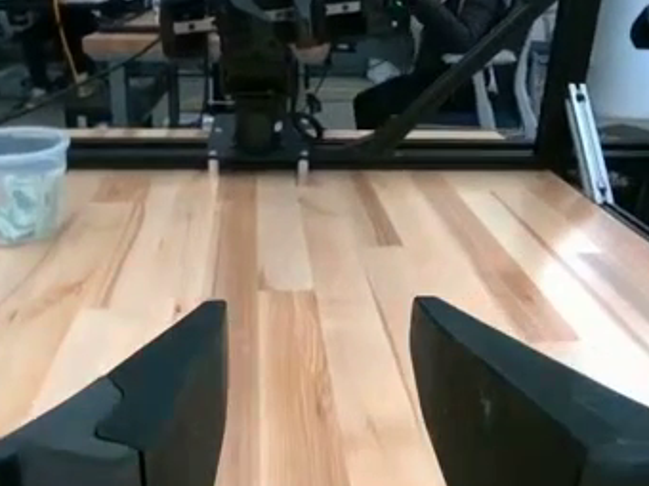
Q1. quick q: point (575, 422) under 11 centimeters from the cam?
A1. yes

